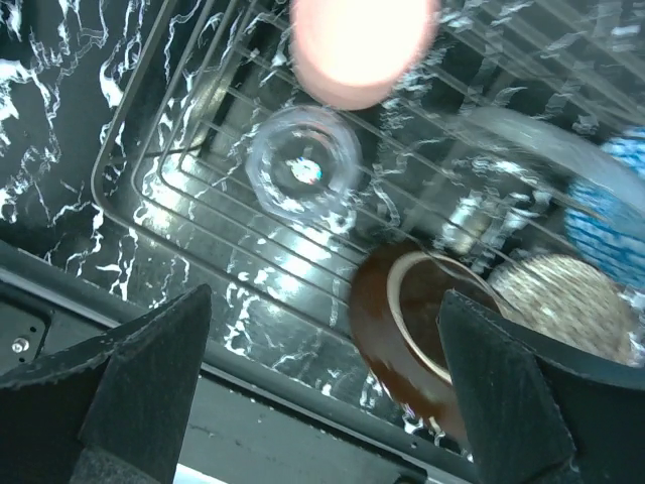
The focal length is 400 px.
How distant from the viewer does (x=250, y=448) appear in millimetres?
438

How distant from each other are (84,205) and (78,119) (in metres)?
0.075

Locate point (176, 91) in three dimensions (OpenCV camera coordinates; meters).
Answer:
(-0.124, -0.129, 0.325)

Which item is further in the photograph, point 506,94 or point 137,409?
point 506,94

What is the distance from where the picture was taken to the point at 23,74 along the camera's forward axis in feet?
1.054

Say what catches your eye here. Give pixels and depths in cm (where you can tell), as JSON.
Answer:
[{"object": "blue patterned bowl", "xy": [605, 212], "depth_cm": 30.8}, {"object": "clear stemmed glass", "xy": [302, 166]}, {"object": "cream-gold patterned bowl", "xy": [559, 303], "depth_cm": 33.8}, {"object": "dish rack", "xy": [113, 192], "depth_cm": 35.2}, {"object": "red-brown plate", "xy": [403, 333], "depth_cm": 26.0}, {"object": "pink cup", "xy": [363, 40], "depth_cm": 17.5}]

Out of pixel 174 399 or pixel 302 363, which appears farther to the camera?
pixel 302 363

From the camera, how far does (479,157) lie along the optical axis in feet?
1.123

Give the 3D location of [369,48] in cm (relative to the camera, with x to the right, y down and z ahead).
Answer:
(1.9, -8.8, 17.6)

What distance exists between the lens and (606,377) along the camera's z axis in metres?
0.068

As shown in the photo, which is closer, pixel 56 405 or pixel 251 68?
pixel 56 405

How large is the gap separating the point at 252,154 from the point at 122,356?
17.0cm

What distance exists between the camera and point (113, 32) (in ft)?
1.022

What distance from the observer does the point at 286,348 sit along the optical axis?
0.402m

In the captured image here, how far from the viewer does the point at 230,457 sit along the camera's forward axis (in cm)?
44.1

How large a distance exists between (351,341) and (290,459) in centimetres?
16.4

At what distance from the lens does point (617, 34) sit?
31.2cm

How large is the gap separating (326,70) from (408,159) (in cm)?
17.8
